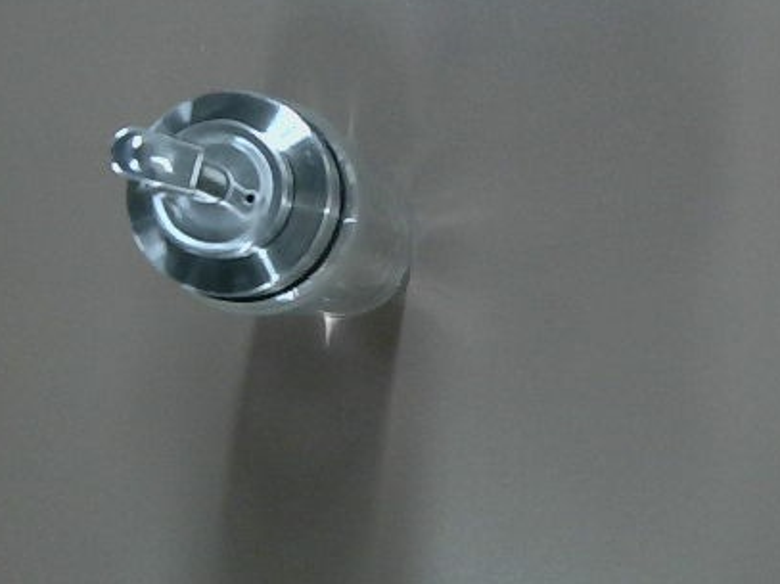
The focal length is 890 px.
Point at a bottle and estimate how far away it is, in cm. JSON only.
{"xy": [255, 209], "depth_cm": 20.9}
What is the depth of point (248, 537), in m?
0.370
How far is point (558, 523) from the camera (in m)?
0.364
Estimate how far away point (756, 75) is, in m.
0.377
